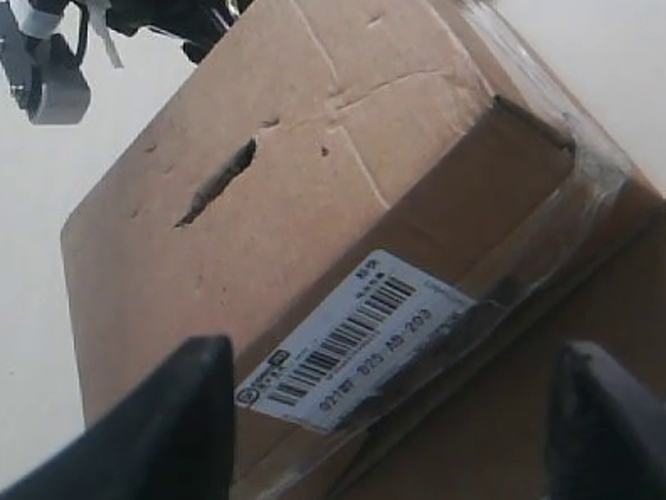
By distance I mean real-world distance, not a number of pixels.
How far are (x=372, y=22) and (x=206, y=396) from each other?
19.3 cm

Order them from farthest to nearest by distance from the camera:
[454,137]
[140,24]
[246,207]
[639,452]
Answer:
[140,24] > [246,207] > [454,137] > [639,452]

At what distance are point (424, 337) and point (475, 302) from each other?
21 millimetres

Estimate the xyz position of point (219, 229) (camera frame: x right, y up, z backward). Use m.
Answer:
(-0.040, 0.007, -0.295)

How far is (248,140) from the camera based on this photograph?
300 mm

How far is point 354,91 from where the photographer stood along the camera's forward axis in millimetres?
266

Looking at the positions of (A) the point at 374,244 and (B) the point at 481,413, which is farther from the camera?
(B) the point at 481,413

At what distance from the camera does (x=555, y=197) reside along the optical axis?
0.822ft

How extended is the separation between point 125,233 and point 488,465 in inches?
6.57

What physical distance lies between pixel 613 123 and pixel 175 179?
0.566 feet

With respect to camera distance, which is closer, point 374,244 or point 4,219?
point 374,244

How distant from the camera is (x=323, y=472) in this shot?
0.334 m

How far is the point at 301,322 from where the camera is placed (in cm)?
26.2

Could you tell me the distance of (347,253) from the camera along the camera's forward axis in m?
0.249

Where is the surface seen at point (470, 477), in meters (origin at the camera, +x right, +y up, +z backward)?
(0.051, -0.084, -0.316)

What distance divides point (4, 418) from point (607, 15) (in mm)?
467

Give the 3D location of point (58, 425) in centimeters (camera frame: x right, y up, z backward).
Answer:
(-16.7, -10.6, -53.6)

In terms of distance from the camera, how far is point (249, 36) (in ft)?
1.051

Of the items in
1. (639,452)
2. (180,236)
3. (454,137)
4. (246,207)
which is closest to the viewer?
(639,452)

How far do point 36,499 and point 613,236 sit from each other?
243 millimetres

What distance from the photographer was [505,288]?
10.78 inches

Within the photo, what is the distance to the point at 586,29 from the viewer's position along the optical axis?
0.338 meters

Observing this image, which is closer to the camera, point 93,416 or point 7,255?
point 93,416
